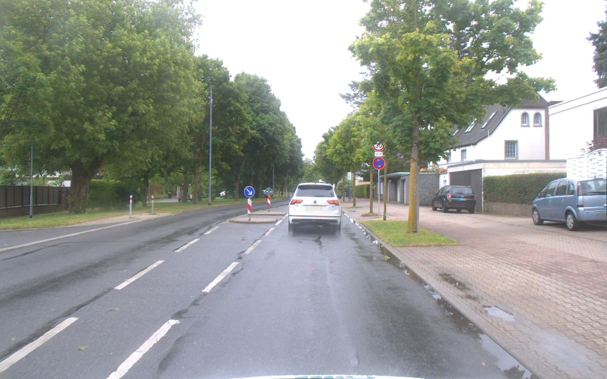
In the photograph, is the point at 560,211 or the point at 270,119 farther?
the point at 270,119

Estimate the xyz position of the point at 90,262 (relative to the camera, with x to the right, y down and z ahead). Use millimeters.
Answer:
(-4131, 1374, 9696)

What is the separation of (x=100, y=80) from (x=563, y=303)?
23958 mm

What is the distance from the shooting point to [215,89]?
39.0 meters

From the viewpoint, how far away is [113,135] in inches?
1126

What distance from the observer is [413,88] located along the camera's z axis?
14719mm

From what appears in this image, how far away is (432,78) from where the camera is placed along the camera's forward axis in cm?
1504

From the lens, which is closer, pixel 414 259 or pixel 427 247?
pixel 414 259

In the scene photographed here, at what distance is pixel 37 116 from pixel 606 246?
22.9 metres

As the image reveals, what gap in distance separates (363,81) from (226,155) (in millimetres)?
35541

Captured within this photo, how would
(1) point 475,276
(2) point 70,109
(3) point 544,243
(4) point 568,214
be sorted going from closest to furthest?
(1) point 475,276
(3) point 544,243
(4) point 568,214
(2) point 70,109

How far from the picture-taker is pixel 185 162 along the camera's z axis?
4167cm

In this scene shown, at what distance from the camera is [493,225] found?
1760 cm

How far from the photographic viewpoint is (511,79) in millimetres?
15876

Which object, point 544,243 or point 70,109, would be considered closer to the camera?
point 544,243

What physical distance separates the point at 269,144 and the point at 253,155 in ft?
23.2

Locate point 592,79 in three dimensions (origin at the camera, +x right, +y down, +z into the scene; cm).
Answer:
(2204, -790, 3961)

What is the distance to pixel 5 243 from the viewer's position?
12.6 meters

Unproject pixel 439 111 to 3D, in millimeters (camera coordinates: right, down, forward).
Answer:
(3923, -2154, 15326)

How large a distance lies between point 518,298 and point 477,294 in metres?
0.59

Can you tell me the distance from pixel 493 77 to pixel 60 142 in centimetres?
2008

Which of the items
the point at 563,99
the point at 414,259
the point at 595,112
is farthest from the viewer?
the point at 563,99

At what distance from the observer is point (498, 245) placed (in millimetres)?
12389
